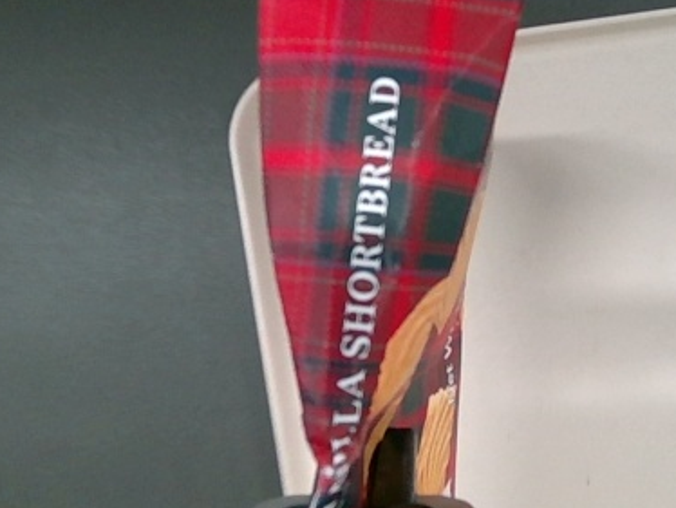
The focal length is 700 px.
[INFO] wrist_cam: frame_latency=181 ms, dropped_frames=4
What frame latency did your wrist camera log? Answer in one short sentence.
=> My wrist camera logged a frame latency of 181 ms.
Estimate the real-world distance between the surface at (x=290, y=49) and the red cookie box at (x=376, y=244). I need it in cm.
=> 3.4cm
Of the surface at (x=42, y=172) and the surface at (x=290, y=49), which has the smaller depth?
=> the surface at (x=290, y=49)
What's the camera depth reading for the red cookie box at (x=376, y=244)? I need it in cm.
=> 11.0cm
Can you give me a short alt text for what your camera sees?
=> A red tartan shortbread packet in front of a robot's gripper, over a white tray on a dark surface.
What depth would a depth sensor at the camera report for the surface at (x=98, y=150)? I need it in cm.
=> 32.5cm
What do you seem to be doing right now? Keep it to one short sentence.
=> I seem to be picking up a packet of shortbread from a white tray, or putting it down there.
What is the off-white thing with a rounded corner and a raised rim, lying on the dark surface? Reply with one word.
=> Tray
